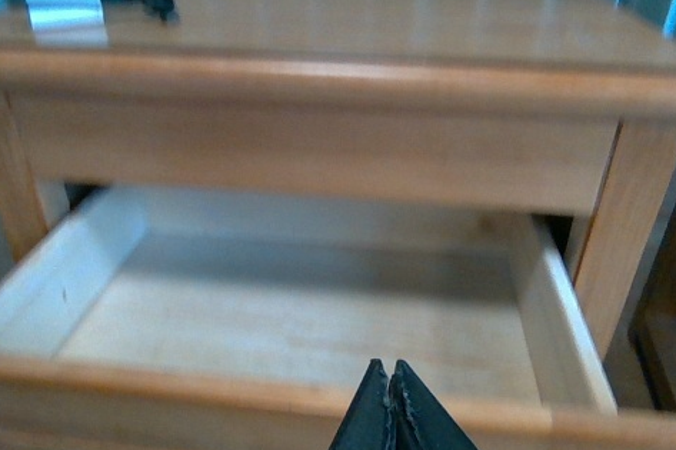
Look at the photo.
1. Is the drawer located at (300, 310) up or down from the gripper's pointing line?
down
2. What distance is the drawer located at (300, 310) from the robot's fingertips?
about 13.4 inches
